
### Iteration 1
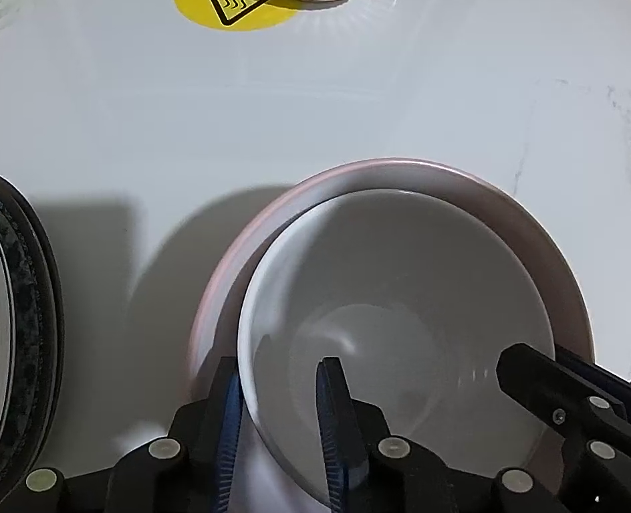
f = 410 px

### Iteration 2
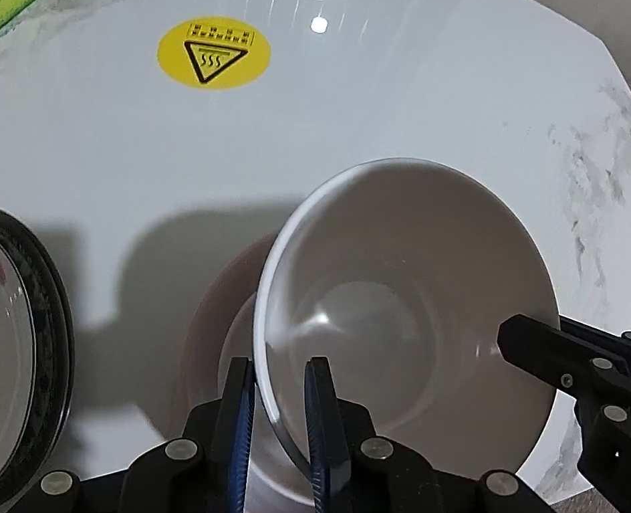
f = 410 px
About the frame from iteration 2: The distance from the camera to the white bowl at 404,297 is 17.6cm.
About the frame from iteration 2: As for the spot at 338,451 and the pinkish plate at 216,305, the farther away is the pinkish plate at 216,305.
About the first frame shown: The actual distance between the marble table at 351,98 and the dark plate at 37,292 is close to 20.9cm.
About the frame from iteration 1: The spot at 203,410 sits 9.0cm from the camera.
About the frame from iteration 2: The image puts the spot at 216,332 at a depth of 15.8cm.
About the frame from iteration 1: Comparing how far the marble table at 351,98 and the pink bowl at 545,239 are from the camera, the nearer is the pink bowl.
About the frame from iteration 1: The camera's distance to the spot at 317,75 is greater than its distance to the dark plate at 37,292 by 9.4cm.
